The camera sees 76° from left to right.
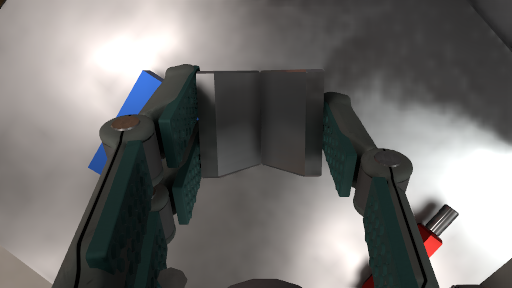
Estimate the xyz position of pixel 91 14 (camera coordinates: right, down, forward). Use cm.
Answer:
(-9.9, -7.8, 19.6)

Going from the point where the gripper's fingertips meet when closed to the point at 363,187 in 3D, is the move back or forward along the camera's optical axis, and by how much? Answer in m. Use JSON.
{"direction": "back", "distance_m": 0.032}

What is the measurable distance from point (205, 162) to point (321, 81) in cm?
5.7

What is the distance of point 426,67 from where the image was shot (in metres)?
0.201

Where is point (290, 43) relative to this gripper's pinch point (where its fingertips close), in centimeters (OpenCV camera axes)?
(1.9, -5.6, 6.6)

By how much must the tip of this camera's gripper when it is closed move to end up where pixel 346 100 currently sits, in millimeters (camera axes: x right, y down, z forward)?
(35, -13, 1)

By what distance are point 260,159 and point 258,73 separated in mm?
40

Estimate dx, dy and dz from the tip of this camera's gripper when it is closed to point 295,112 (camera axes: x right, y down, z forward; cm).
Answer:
(1.4, -0.8, 0.2)

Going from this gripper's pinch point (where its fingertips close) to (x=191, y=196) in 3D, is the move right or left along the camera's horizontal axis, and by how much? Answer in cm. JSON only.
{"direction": "left", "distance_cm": 2.6}

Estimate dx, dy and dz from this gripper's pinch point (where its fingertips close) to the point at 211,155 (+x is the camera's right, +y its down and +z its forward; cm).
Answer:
(-2.0, 1.0, 0.2)

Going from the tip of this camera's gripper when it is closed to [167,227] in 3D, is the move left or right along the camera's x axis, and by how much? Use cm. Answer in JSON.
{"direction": "left", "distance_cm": 3.2}

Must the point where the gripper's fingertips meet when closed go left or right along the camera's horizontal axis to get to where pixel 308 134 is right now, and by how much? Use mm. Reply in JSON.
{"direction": "right", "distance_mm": 19}

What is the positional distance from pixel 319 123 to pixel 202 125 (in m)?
0.047

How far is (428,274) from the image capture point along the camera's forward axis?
2.73 inches

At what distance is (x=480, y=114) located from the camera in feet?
0.680

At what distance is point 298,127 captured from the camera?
13.4 centimetres

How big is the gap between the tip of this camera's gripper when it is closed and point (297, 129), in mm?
15

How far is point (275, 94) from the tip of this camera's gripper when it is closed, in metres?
0.020

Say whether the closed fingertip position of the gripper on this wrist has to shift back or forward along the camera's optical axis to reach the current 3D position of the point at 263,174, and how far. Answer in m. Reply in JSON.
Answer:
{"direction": "forward", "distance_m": 0.084}

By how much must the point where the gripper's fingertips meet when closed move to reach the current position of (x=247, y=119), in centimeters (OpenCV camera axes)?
(-0.6, -0.6, 1.2)
